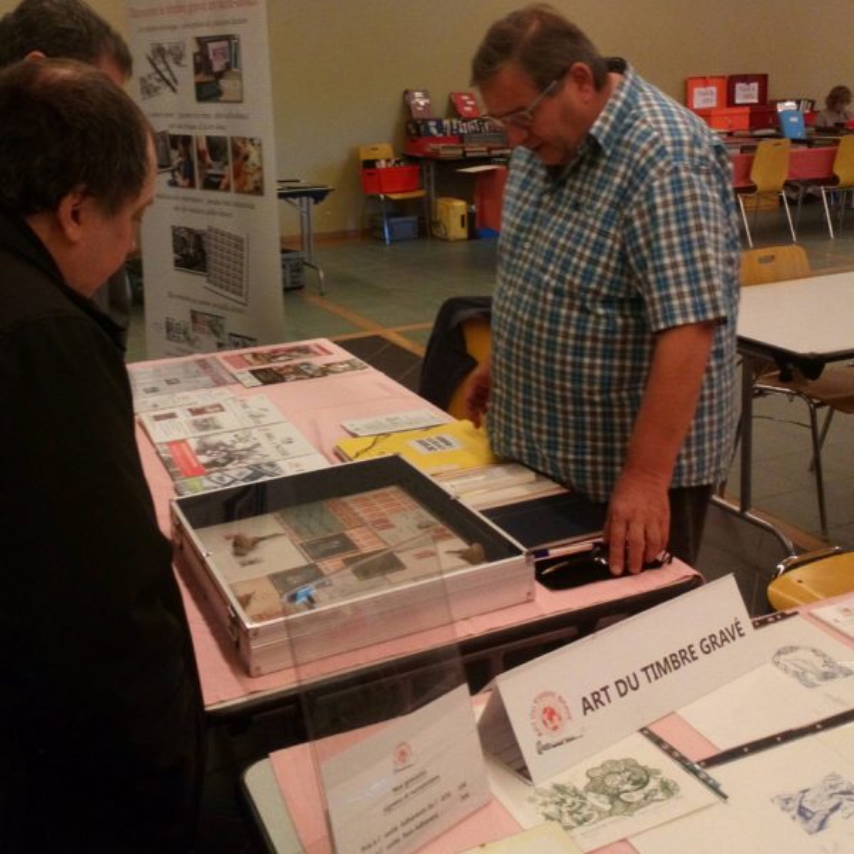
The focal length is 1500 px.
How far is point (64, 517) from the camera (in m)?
1.613
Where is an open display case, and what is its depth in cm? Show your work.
Pixel: (343, 560)
Endpoints: (178, 560), (528, 557)
Span in pixels = sqrt((528 - 178)^2 + (560 - 557)^2) = 350 px
Real span ≈ 48.1 cm
Depth = focal length * real span / span in pixels = 1500 * 48.1 / 350 = 206.1 cm
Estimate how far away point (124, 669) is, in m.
1.668
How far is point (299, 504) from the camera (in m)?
2.226
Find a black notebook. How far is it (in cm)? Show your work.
Pixel: (550, 520)
Endpoints: (483, 514), (604, 518)
Span in pixels = sqrt((604 - 483)^2 + (518 - 514)^2) = 121 px
Real span ≈ 18.4 cm
Depth = focal length * real span / span in pixels = 1500 * 18.4 / 121 = 228.1 cm
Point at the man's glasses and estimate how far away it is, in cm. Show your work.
Pixel: (525, 113)
Endpoints: (498, 125), (560, 84)
Span in pixels = sqrt((560 - 498)^2 + (125 - 84)^2) = 74 px
Real span ≈ 11.4 cm
Depth = focal length * real span / span in pixels = 1500 * 11.4 / 74 = 231.1 cm
